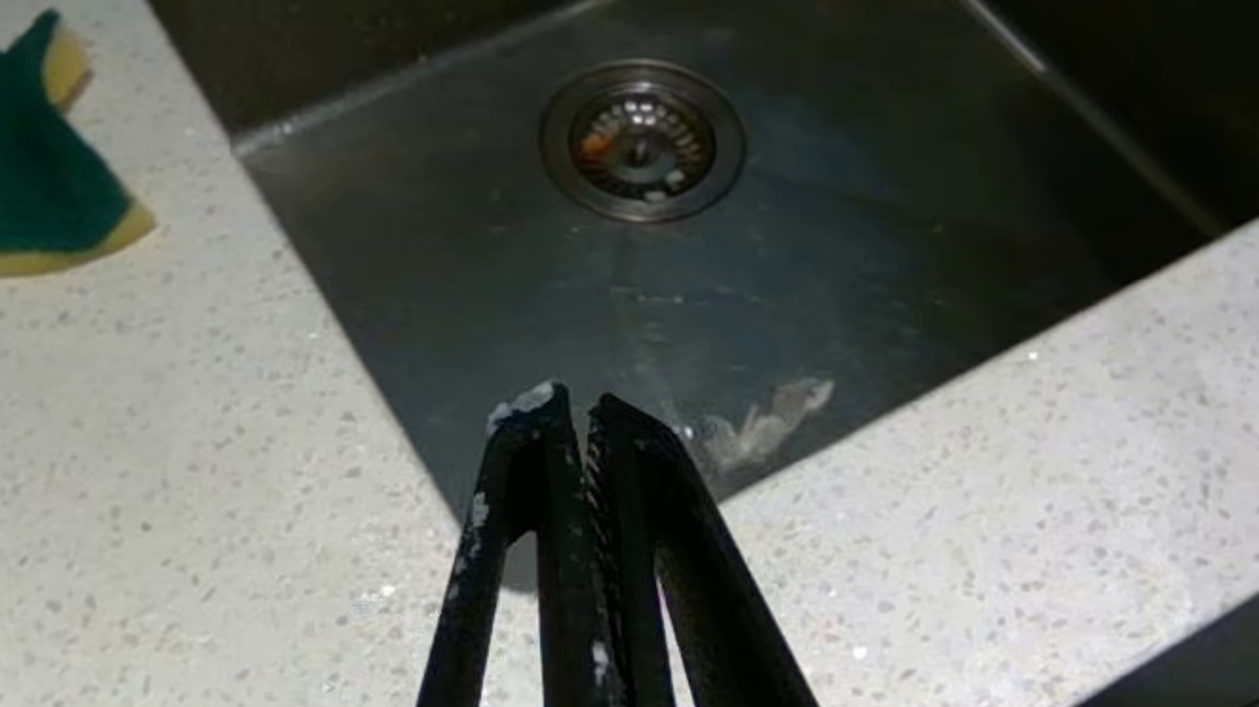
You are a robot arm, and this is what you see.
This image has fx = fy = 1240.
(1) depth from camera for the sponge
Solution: That's 39.8 cm.
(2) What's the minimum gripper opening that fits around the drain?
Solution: 11.4 cm
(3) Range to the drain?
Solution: Roughly 70.3 cm from the viewpoint.
